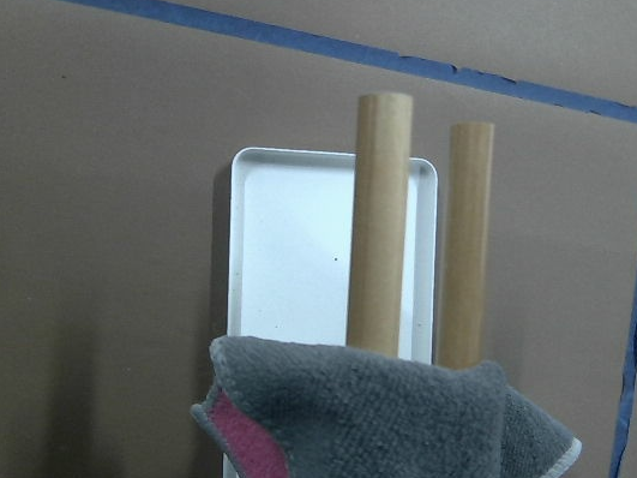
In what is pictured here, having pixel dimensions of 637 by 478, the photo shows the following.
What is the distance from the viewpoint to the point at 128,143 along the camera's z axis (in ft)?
0.88

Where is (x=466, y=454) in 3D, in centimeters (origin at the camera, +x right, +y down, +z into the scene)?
(4.0, 5.8, 14.8)

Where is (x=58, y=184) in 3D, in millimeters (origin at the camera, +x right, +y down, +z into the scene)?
(-121, -25, 262)

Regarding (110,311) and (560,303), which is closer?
(110,311)

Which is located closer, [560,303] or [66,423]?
[66,423]

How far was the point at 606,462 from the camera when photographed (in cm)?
32.4

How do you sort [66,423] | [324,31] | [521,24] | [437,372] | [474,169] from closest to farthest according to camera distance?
[437,372]
[474,169]
[66,423]
[324,31]
[521,24]

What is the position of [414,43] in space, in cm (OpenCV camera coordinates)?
(5.1, -10.3, 29.8)

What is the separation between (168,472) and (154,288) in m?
0.09

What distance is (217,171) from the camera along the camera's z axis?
277mm

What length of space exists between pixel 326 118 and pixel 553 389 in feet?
0.65

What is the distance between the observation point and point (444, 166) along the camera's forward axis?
0.990 feet

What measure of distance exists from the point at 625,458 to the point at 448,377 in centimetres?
24.6

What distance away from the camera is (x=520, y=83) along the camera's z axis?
1.019 feet

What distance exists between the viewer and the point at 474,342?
192mm

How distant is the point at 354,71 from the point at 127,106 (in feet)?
0.38

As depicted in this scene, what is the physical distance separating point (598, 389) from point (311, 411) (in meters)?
0.24

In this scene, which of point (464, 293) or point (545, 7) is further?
point (545, 7)

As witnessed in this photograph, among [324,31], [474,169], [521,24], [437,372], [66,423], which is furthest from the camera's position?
[521,24]

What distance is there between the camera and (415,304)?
29.9cm

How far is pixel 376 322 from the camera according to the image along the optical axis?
155 millimetres

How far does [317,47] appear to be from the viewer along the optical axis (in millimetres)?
287

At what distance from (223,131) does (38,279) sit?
0.11m
